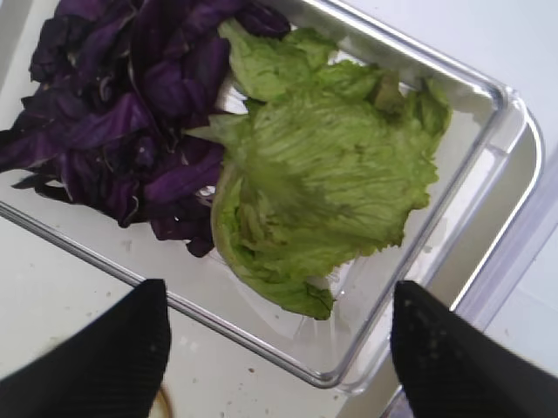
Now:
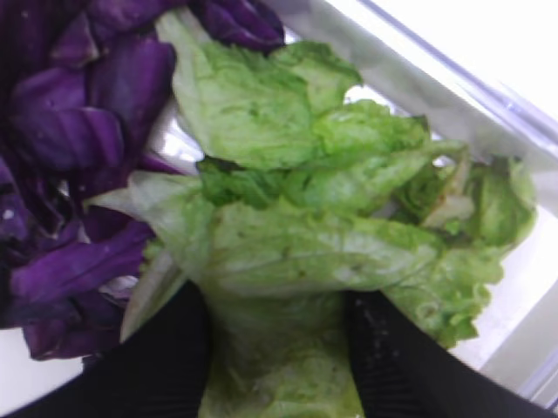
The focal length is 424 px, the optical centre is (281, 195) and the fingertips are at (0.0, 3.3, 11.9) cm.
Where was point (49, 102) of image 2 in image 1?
[163, 80]
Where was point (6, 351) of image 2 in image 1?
[142, 237]
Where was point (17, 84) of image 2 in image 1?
[146, 71]
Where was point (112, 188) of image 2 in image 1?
[199, 126]
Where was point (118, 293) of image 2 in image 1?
[206, 197]
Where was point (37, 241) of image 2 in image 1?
[158, 166]
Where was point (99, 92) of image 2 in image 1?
[189, 71]
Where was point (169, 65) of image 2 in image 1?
[226, 51]
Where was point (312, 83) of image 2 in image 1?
[309, 52]
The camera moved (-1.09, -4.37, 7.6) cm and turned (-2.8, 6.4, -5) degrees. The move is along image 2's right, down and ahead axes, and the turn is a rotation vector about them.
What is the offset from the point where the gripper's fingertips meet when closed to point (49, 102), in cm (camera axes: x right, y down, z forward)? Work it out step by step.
Match in image 1: (163, 80)
Lens distortion: small
Corrected for the turn = (163, 80) rotated by (2.8, -6.4, 5) degrees = (120, 40)
Disparity in x = 120 - 49 = 71 px
Pixels from centre = 120 - 281 = -161 px
Depth = (focal length * move right - pixels from centre * move ahead) / disparity = (424 * (-1.09) - (-161) * 7.6) / 71 = (-462.16 - (-1223.6)) / 71 = 761.44 / 71 = 10.7 cm
Right of the camera = (x - centre x) * depth / focal length = (49 - 281) * 10.7 / 424 = -5.9 cm
Down from the camera = (y - centre y) * depth / focal length = (102 - 195) * 10.7 / 424 = -2.3 cm
From the fingertips = (right, down, depth) - fingertips = (-5.9, -2.3, 10.7) - (0.0, 3.3, 11.9) = (-5.9, -5.6, -1.2) cm
Would closing now pinch that exact spot? no
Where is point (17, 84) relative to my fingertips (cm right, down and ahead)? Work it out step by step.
Match in image 1: (146, 71)
Lens distortion: small
Corrected for the turn = (146, 71) rotated by (2.8, -6.4, 5) degrees = (102, 28)
Disparity in x = 102 - 17 = 85 px
Pixels from centre = 102 - 281 = -179 px
Depth = (focal length * move right - pixels from centre * move ahead) / disparity = (424 * (-1.09) - (-179) * 7.6) / 85 = (-462.16 - (-1360.4)) / 85 = 898.24 / 85 = 10.6 cm
Right of the camera = (x - centre x) * depth / focal length = (17 - 281) * 10.6 / 424 = -6.6 cm
Down from the camera = (y - centre y) * depth / focal length = (84 - 195) * 10.6 / 424 = -2.8 cm
From the fingertips = (right, down, depth) - fingertips = (-6.6, -2.8, 10.6) - (0.0, 3.3, 11.9) = (-6.6, -6.1, -1.3) cm
Would closing now pinch that exact spot? no
